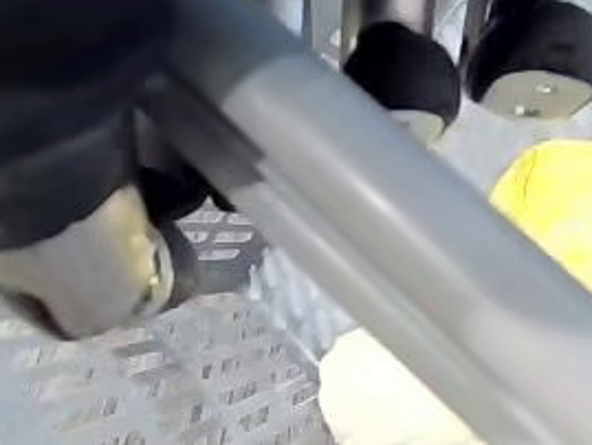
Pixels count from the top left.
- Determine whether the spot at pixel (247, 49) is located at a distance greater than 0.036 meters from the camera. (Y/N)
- Y.
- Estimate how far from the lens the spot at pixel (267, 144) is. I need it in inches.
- 3.2 inches.
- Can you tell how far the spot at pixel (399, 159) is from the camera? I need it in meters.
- 0.080 meters.
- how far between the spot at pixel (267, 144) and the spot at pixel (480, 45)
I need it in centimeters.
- 5.9 centimeters.
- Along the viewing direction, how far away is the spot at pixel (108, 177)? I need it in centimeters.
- 7.4 centimeters.
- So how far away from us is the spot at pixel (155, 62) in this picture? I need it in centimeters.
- 6.9 centimeters.
